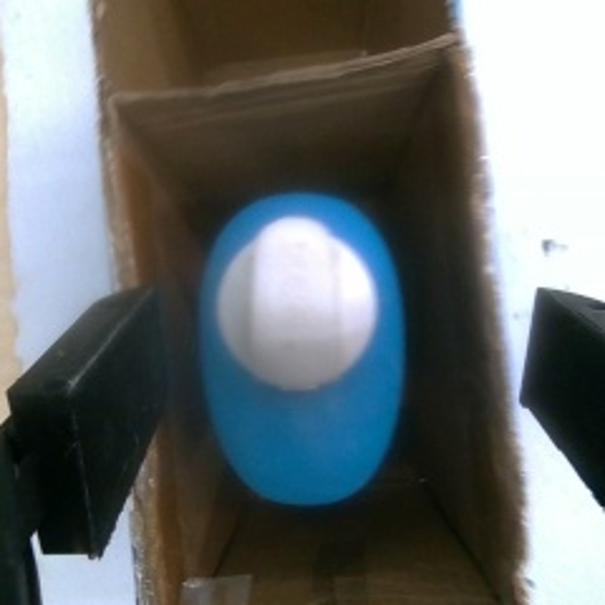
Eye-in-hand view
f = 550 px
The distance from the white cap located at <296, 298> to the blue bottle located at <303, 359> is 1.2 cm.
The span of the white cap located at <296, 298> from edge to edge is 3.2 cm.
